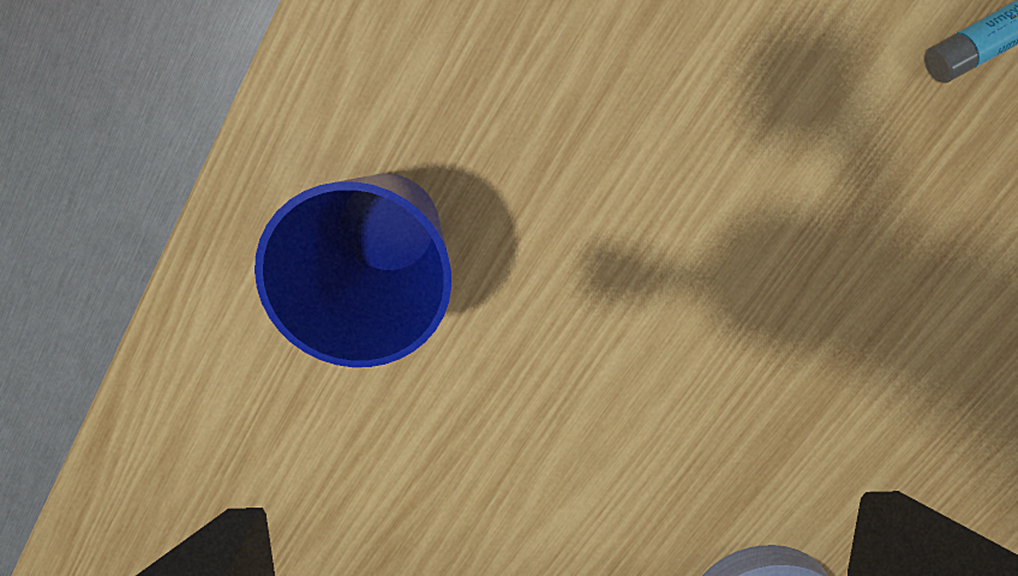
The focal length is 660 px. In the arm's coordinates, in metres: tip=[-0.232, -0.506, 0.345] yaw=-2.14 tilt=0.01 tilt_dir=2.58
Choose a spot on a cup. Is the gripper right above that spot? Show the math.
Cup: pixel (355, 270)
Going straight down, the gripper lands at: (511, 205)
Offset right in the picture ≈ -0.077 m
Offset up in the picture ≈ -0.027 m
Picture right, in the arm's axes = (cos(yaw), sin(yaw)) = (cos(-2.14), sin(-2.14)) = (-0.539, -0.842)
Picture up, in the arm's axes = (-sin(yaw), cos(yaw)) = (0.842, -0.539)
Move = offset right × picture right + offset up × picture up = -0.077 × (-0.539, -0.842) + (-0.027) × (0.842, -0.539) = (0.019, 0.079) m
Target = tip + move = (-0.232, -0.506) + (0.019, 0.079) = (-0.213, -0.427) m
Distance to move = √(0.019² + 0.079²) = 0.081 m
Lined up (within 0.02 m)? 0.081 ≥ 0.02, so no
